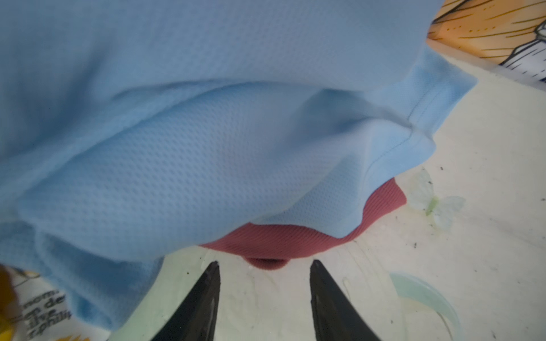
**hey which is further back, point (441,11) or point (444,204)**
Point (441,11)

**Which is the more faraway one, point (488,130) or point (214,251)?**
Point (488,130)

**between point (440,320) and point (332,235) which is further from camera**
Point (440,320)

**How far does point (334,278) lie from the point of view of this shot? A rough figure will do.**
13cm

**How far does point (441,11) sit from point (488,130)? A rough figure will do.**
11cm

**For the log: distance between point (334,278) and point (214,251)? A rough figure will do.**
9cm

